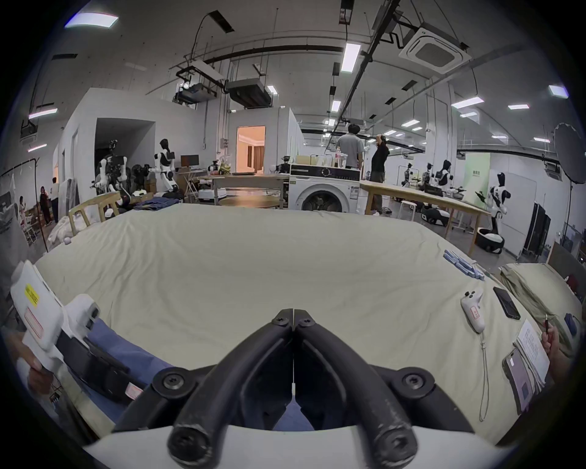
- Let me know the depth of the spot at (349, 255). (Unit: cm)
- About 50.6 centimeters.
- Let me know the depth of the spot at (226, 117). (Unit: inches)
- Looks like 205.1 inches.
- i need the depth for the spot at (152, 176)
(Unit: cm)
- Approximately 363.9 centimeters.
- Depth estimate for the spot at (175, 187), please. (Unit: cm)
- Looks like 317.1 centimeters.
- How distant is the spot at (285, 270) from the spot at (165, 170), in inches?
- roughly 158.3 inches
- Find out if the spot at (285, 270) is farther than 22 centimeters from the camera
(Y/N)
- Y.
